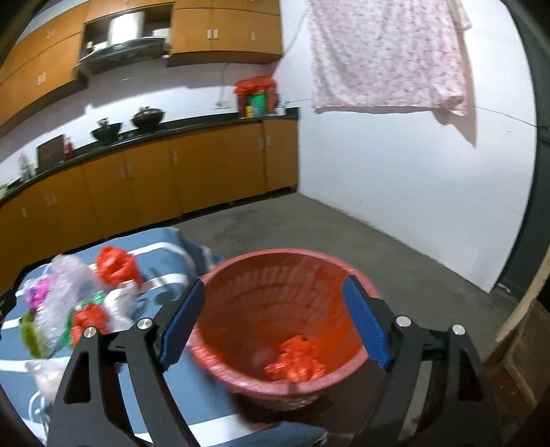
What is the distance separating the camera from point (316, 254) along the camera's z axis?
0.38 metres

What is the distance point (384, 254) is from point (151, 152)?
1740mm

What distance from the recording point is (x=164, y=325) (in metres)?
0.07

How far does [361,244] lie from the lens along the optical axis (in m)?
1.27

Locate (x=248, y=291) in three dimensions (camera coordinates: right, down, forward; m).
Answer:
(-0.052, 0.132, 0.396)

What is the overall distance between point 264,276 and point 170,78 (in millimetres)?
2151

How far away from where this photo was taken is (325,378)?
0.553ft

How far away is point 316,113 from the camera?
1.58 m

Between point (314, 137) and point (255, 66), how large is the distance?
1169 mm

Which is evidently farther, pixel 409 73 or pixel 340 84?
pixel 340 84

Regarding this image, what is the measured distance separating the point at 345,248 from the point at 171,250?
1060 millimetres

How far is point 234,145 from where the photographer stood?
1637 millimetres

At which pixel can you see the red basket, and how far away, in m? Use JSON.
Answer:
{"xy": [241, 375], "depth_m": 0.175}

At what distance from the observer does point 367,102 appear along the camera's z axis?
3.701ft

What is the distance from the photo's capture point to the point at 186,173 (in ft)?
5.02

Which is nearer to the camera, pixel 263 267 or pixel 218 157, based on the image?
pixel 263 267

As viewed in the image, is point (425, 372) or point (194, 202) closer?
point (425, 372)

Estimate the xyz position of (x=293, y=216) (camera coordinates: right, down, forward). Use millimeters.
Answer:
(140, -52, 1674)

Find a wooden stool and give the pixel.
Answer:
(523,364)
